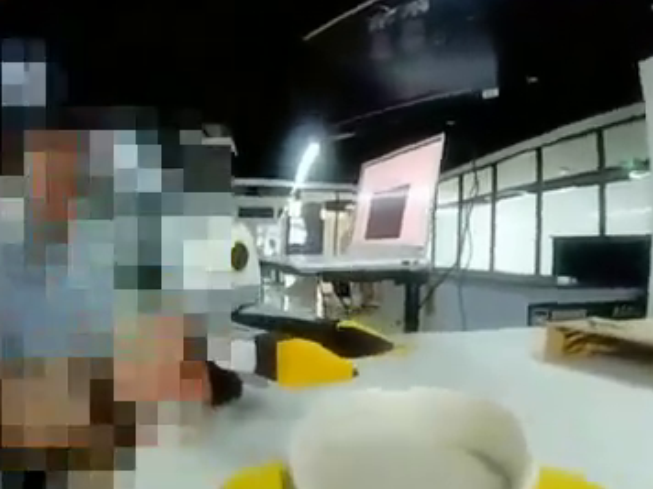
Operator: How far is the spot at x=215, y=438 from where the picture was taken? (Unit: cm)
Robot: The camera is 25.9 centimetres from the spot at x=215, y=438.
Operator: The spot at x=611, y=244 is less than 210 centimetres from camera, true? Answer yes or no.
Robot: No
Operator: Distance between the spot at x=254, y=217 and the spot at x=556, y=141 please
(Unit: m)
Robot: My estimate is 3.980 metres.
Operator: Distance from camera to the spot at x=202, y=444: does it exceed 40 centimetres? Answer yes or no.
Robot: No
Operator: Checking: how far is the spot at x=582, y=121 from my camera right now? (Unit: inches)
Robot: Its depth is about 133.5 inches.
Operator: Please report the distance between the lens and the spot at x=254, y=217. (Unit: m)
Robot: Approximately 5.226 metres.
